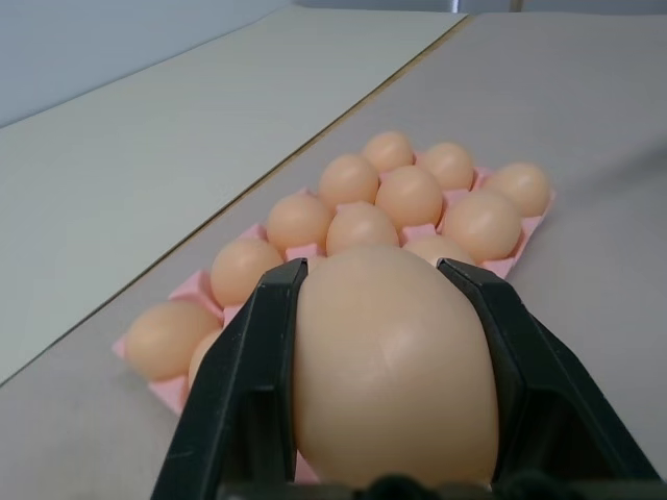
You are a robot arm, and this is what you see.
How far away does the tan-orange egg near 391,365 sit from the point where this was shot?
6.5cm, roughly.
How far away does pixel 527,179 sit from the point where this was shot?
22.9cm, roughly.
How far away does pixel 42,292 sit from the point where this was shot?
24.4cm, roughly.
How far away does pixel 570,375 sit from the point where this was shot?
6.2cm, roughly.
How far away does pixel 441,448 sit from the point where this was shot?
6.3cm, roughly.
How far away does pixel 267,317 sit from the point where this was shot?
7.2cm, roughly.
